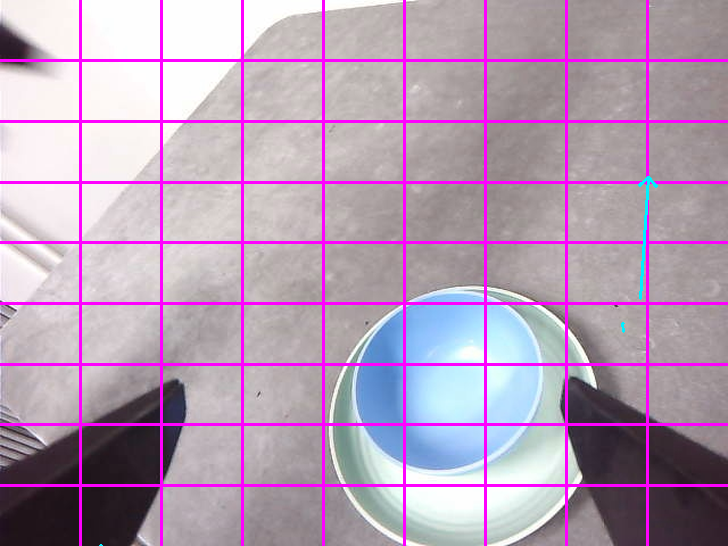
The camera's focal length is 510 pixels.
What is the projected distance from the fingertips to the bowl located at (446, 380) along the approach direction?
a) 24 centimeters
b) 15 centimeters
a)
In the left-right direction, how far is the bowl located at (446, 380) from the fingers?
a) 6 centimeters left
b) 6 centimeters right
b)
